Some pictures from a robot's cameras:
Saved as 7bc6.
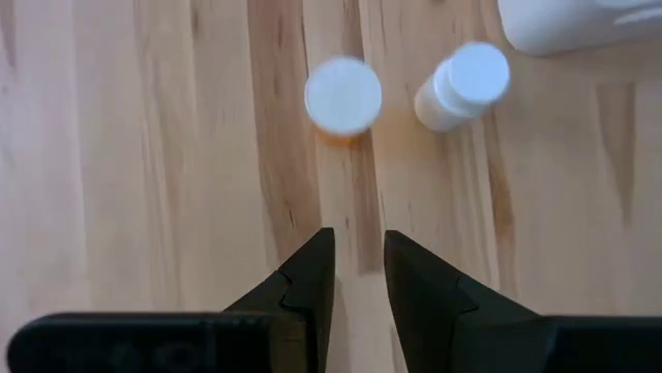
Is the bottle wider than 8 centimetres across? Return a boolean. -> False
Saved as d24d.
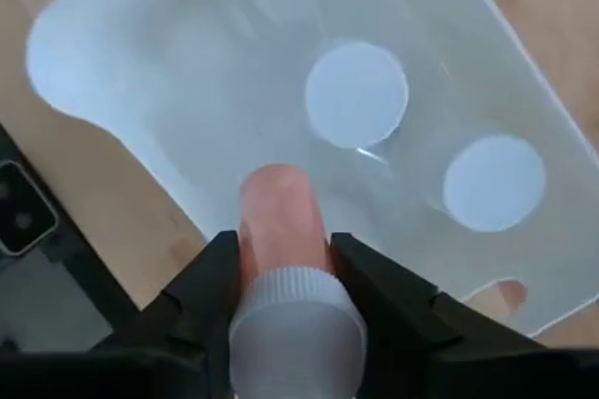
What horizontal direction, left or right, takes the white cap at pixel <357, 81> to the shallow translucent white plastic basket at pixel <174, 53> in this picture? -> Left.
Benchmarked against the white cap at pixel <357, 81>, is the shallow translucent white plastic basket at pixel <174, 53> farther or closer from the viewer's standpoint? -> Farther.
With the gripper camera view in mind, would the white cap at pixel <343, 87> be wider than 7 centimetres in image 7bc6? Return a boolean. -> False
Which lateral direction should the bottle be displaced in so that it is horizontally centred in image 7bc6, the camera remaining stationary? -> Left.
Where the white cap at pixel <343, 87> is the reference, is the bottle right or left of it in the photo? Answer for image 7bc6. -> Right.
